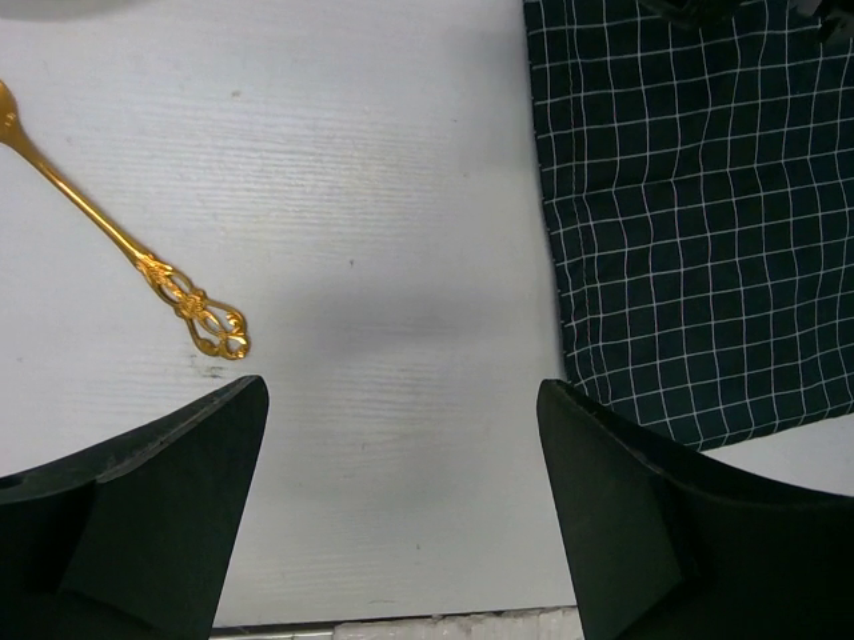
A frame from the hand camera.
In image terms, is the dark checked cloth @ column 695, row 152 left of the end effector? Answer yes or no.

No.

Determine if the end effector, advanced 10 cm along its pointing direction, would still be short of the dark checked cloth. Answer yes or no.

Yes.

How far sideways must you move the gripper to be aligned with the gold fork in cm? Number only. Count right as positive.

-9.6

If we only count the gripper's forward direction, how far is the gold fork from the fingertips in cm? Number only.

7.9

